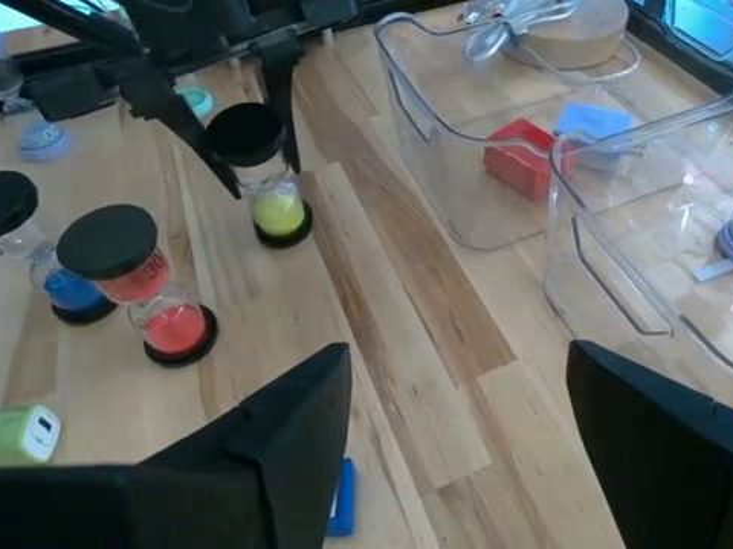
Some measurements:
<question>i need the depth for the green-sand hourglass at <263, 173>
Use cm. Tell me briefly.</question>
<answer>Estimated at 31.4 cm.</answer>
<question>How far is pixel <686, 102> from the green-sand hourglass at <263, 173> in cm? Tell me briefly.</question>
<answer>Estimated: 39.3 cm.</answer>
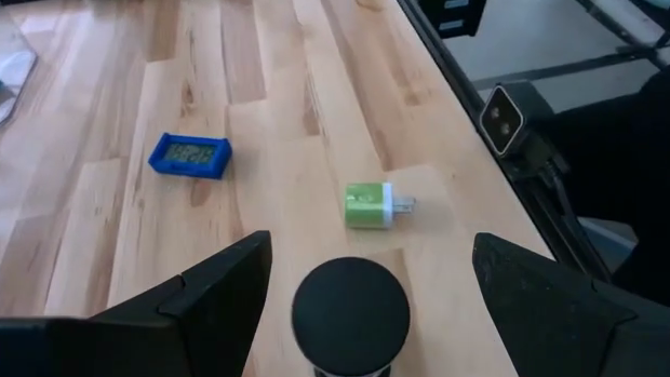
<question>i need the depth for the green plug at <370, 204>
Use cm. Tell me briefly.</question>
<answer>Estimated at 24.5 cm.</answer>
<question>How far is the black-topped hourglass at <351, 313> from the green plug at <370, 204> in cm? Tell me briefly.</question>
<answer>Estimated: 11.9 cm.</answer>
